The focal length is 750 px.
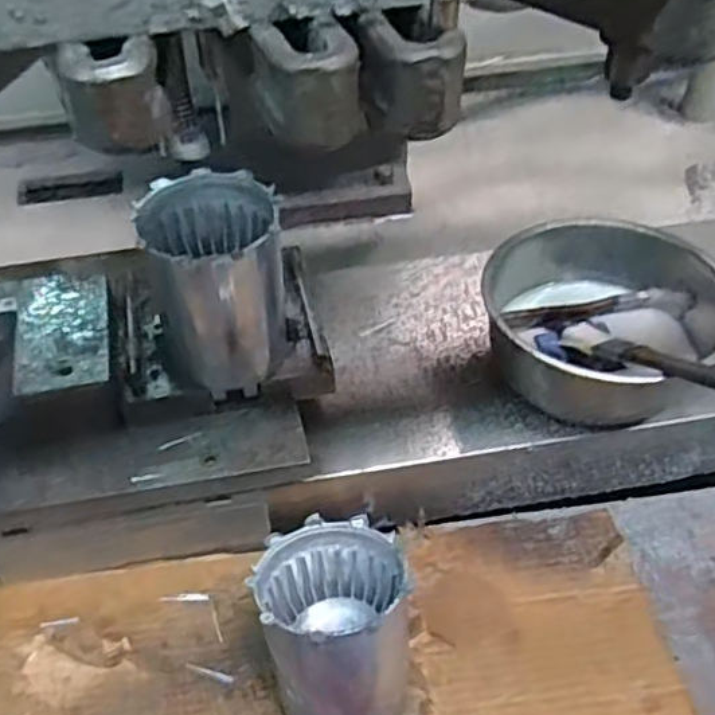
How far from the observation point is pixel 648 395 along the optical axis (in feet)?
1.82

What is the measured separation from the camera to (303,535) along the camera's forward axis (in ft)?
1.53

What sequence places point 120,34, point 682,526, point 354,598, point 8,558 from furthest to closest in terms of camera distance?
point 682,526 → point 8,558 → point 354,598 → point 120,34

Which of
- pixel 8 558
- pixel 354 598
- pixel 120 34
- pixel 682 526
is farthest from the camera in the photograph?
pixel 682 526

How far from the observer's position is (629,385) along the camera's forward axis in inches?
21.46

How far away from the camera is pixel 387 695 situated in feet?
1.46

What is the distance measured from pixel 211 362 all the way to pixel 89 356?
0.286ft

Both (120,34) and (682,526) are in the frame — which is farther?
(682,526)

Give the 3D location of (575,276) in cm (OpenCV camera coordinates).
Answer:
(18.8, -6.2, 68.4)

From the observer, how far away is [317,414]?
62.0 cm

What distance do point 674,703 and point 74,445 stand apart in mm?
454

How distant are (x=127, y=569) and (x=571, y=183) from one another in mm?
826

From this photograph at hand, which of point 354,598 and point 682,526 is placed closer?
point 354,598

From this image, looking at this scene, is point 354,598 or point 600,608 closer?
point 354,598

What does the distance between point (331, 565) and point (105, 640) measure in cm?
18.4

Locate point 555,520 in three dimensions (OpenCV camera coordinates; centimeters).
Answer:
(15.9, 13.4, 59.3)

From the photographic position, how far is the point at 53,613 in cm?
53.1

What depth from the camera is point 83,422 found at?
0.53 meters

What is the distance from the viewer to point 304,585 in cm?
47.4

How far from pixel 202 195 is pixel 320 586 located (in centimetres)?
27.7

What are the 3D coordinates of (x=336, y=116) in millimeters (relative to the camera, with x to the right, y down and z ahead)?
(-8, -77, 272)

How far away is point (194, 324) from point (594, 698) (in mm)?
370

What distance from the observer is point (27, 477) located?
1.670 ft
